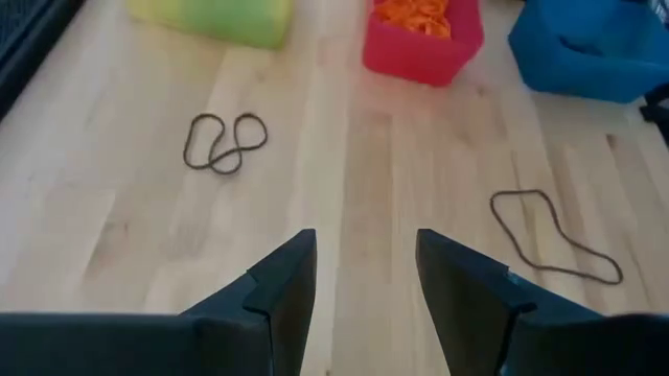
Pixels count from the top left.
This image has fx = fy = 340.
the surface at (604, 195) depth (from camera): 0.376 metres.
deeper object, the surface at (191, 221) vs the surface at (536, 348): The surface at (191, 221).
the surface at (365, 118) camera distance: 0.362 metres.
